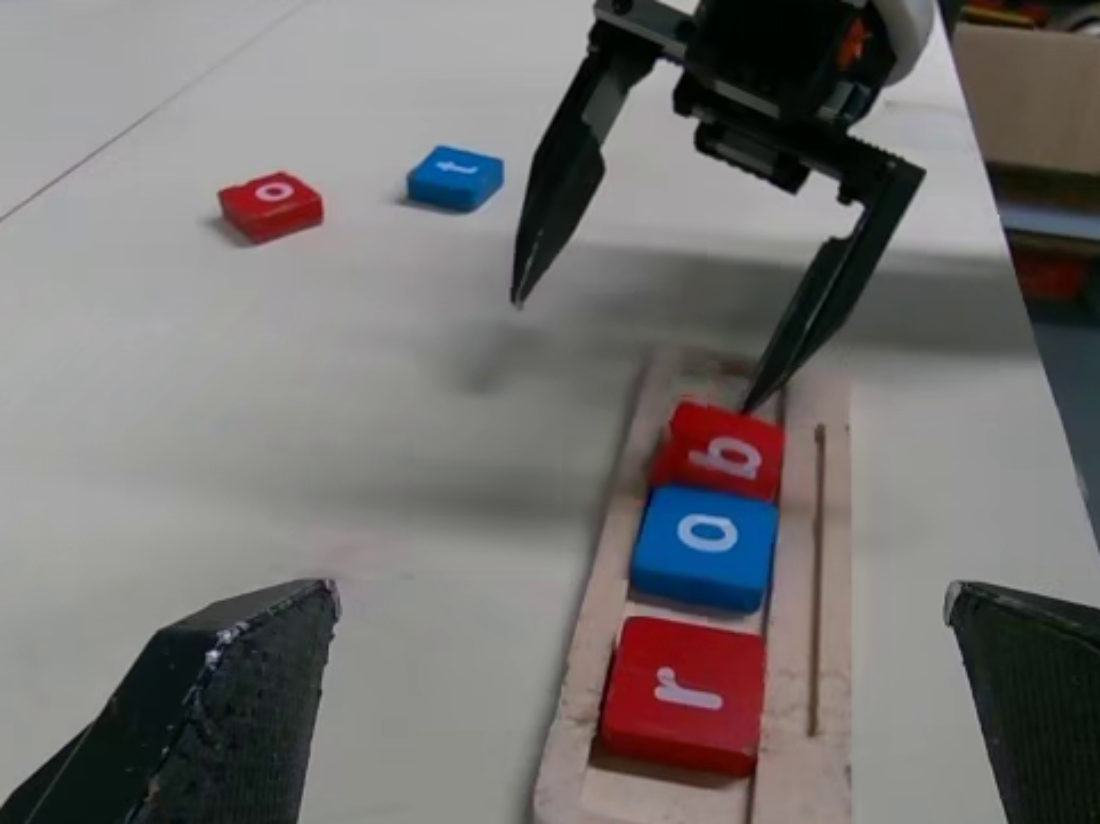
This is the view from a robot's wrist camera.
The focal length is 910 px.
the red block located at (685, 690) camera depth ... 19.8 centimeters
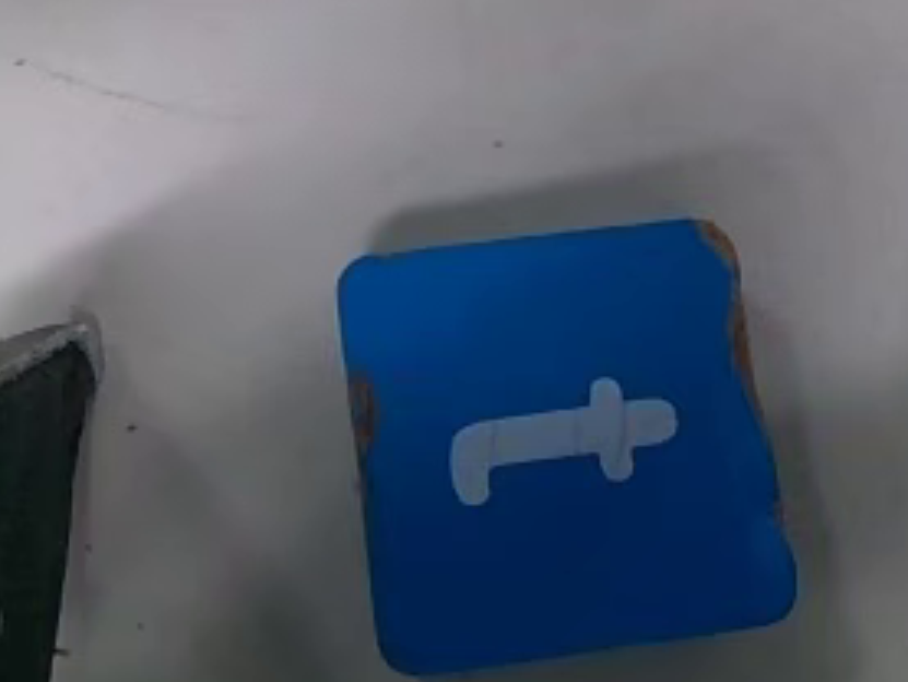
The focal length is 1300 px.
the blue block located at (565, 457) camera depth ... 9.3 centimeters
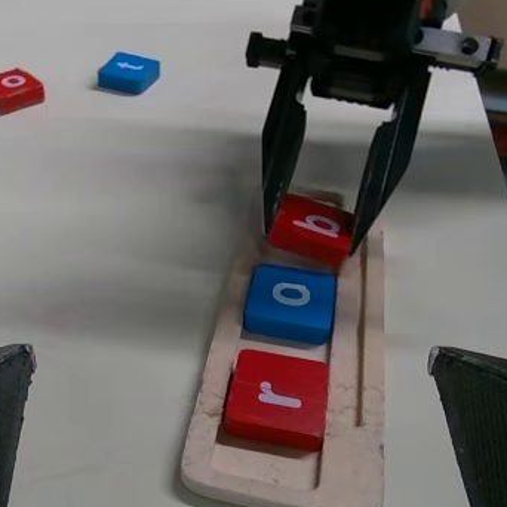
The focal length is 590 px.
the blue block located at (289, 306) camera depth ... 23.0 centimeters
